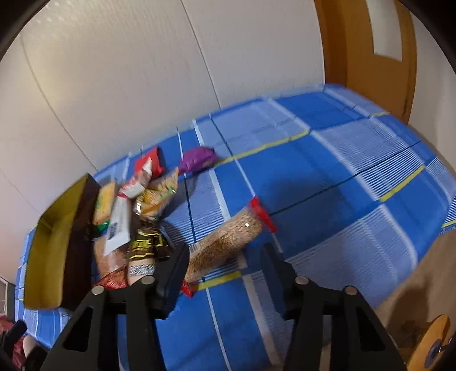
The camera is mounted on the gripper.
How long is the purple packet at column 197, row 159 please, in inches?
2.0

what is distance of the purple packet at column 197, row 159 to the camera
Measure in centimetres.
22.8

